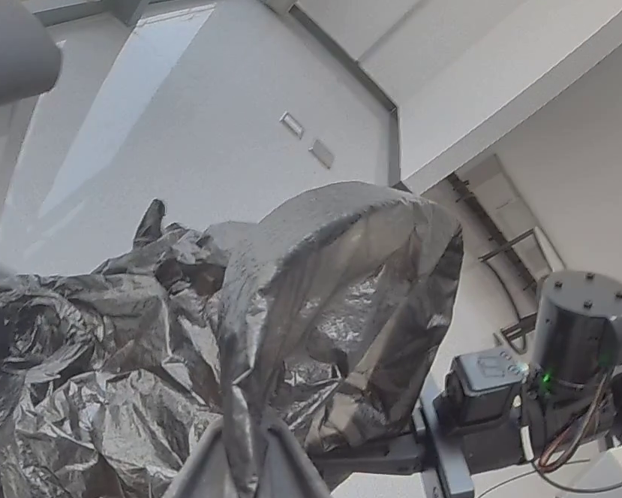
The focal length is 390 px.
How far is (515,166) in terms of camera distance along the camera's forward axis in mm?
2755

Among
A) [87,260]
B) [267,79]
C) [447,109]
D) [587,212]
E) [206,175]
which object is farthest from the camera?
[587,212]

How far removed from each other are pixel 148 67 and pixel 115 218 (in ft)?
1.992

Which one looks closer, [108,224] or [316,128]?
[108,224]

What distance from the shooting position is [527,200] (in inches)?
113.42

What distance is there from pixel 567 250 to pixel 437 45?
1976mm

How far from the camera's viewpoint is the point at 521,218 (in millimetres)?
2922

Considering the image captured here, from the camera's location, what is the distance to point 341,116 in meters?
2.041

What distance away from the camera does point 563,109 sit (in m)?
2.448

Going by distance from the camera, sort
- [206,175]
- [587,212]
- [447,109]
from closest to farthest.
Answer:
[206,175] < [447,109] < [587,212]

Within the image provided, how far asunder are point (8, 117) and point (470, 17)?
287.8 cm

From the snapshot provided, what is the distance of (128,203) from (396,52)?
8.063ft

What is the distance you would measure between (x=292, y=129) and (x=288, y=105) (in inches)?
6.78

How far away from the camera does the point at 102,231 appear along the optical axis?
70.0 cm

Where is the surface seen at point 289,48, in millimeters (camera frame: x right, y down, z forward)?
(-91, -1145, 2064)

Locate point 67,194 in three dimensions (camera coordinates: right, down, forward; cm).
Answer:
(-48.3, -10.6, 67.1)

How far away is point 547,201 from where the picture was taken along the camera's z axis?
285.7cm

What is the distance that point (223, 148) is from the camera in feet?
3.703

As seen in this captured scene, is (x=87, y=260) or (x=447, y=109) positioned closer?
(x=87, y=260)

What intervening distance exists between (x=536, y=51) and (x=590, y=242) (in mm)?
2026

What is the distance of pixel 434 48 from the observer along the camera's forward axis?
252.4 cm

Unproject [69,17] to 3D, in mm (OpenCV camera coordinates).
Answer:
(-684, -679, 871)

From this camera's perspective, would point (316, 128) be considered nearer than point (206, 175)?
No
